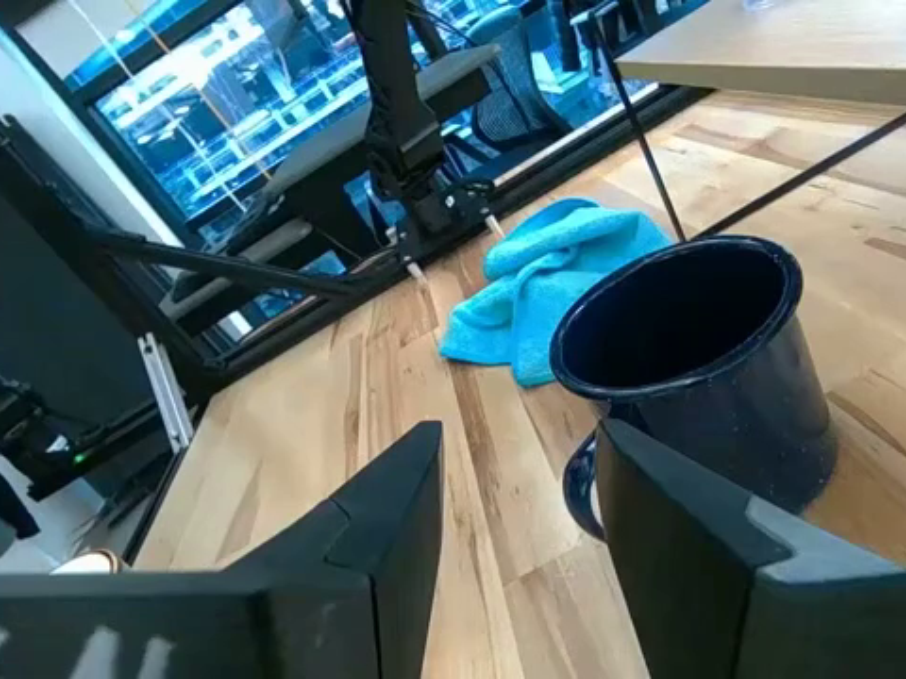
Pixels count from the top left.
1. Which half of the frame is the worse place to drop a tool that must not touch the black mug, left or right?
right
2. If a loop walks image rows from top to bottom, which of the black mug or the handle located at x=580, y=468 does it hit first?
the black mug
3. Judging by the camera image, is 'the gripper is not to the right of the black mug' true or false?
true
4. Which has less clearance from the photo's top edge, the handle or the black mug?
the black mug
